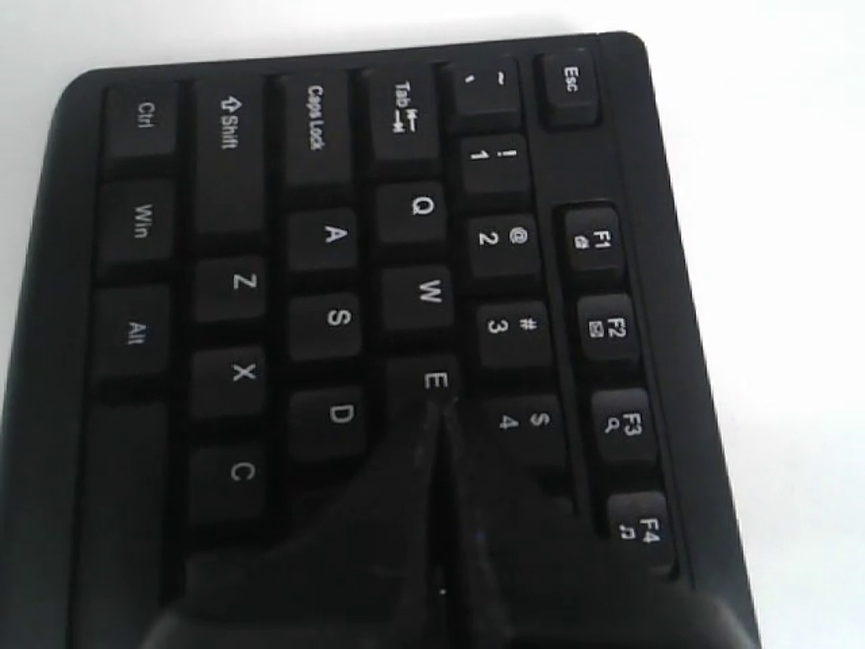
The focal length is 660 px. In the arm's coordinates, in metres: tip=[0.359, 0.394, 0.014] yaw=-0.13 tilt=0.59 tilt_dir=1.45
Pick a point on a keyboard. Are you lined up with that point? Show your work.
Keyboard: at (243, 204)
Going straight down, the gripper lands at: (438, 482)
Error right in the image ≈ -0.042 m
Error up in the image ≈ 0.056 m
Image right, in the arm's axes = (cos(yaw), sin(yaw)) = (cos(-0.13), sin(-0.13)) = (0.992, -0.130)
Image up, in the arm's axes = (-sin(yaw), cos(yaw)) = (0.130, 0.992)
Move = error right × image right + error up × image up = -0.042 × (0.992, -0.130) + 0.056 × (0.130, 0.992) = (-0.034, 0.061) m
Target = tip + move = (0.359, 0.394) + (-0.034, 0.061) = (0.325, 0.455) m
Distance to move = √((-0.034)² + 0.061²) = 0.070 m
Lined up (within 0.02 m)? 0.070 ≥ 0.02, so no
